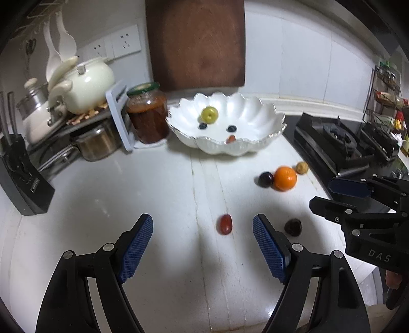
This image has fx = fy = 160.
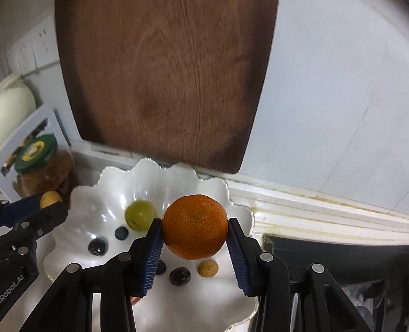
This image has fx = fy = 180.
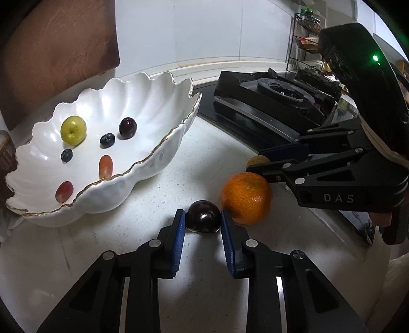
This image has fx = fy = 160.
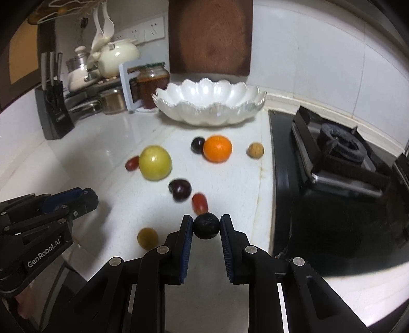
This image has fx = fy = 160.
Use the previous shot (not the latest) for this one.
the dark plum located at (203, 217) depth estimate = 0.114 metres.
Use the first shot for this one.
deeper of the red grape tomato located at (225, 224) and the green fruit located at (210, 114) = The green fruit.
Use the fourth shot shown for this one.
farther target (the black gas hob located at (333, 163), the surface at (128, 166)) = The surface at (128, 166).
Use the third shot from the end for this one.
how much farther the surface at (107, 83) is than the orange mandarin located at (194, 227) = 0.082 metres.
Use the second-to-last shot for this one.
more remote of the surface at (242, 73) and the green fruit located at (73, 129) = The surface at (242, 73).
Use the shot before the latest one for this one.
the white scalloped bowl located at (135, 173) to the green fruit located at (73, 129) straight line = 0.179 metres.
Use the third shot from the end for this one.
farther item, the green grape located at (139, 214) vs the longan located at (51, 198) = The green grape.
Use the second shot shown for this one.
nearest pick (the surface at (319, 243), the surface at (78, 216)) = The surface at (78, 216).
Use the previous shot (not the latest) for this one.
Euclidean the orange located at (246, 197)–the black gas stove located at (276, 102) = 0.156 metres.
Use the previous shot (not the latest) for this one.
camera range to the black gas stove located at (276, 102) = 0.186 metres.
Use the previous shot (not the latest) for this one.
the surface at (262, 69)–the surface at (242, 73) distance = 0.423 metres.
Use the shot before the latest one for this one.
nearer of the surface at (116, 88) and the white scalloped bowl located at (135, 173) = The white scalloped bowl located at (135, 173).
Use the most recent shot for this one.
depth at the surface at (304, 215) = 0.162 metres.
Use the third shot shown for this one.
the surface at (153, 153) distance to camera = 0.097 metres.
